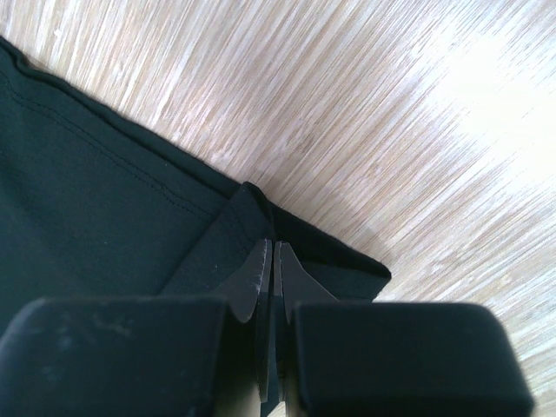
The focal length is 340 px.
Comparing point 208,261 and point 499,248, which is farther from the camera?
point 208,261

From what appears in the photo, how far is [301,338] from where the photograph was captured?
3.3 cm

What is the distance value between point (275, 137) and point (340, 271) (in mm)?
79

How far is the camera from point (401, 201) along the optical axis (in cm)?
16.4

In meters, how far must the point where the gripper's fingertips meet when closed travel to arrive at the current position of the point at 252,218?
0.04

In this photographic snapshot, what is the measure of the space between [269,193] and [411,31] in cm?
9.7

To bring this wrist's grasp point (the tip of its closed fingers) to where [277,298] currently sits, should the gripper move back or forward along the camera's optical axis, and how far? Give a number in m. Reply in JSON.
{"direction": "back", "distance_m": 0.065}

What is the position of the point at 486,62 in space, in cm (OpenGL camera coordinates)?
(8.2, 5.8, -13.4)

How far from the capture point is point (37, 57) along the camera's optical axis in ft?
0.61

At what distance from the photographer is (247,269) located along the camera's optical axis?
0.343 ft

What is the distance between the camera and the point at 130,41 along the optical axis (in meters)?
0.17

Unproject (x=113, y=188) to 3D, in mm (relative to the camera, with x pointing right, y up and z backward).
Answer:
(-100, 12, -204)

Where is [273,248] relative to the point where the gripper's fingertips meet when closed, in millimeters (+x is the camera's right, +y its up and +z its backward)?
(0, 2, 16)

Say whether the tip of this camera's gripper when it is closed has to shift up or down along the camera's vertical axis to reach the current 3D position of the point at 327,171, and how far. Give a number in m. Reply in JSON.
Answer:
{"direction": "up", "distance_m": 0.036}

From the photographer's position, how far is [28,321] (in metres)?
0.03

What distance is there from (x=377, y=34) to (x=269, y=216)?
3.88 inches

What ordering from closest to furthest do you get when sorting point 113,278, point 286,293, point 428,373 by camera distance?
1. point 428,373
2. point 286,293
3. point 113,278

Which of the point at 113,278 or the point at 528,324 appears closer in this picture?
the point at 528,324

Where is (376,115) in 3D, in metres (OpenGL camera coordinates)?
(0.044, 0.042, -0.152)

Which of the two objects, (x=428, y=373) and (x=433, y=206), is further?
(x=433, y=206)

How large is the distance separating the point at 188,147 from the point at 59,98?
0.262 feet

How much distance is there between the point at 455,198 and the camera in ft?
0.51

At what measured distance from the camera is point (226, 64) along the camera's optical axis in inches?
6.35

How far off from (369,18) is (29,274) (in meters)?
0.29

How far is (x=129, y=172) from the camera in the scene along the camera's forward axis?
0.20 m

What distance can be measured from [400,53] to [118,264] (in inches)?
8.17

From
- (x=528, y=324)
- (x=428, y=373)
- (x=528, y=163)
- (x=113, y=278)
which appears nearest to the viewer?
(x=428, y=373)
